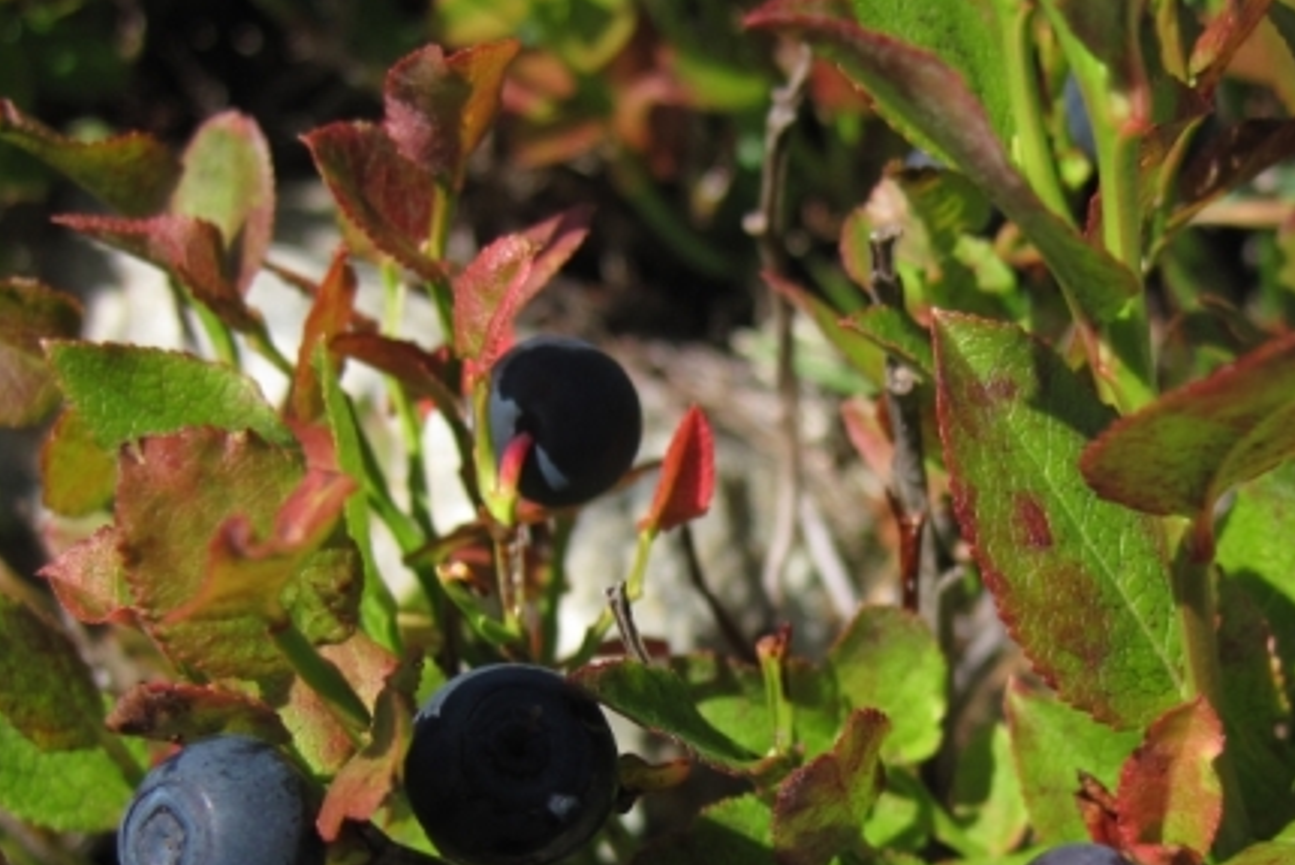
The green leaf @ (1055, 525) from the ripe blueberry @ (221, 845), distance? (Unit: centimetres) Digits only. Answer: 3.2
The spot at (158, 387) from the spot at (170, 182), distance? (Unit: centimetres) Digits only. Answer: 2.1
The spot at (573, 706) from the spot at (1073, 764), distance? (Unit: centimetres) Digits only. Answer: 2.3
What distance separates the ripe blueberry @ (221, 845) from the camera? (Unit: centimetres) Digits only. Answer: 10.8
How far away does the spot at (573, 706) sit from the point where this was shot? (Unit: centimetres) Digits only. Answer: 11.1
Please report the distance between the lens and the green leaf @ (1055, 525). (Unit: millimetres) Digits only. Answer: 114
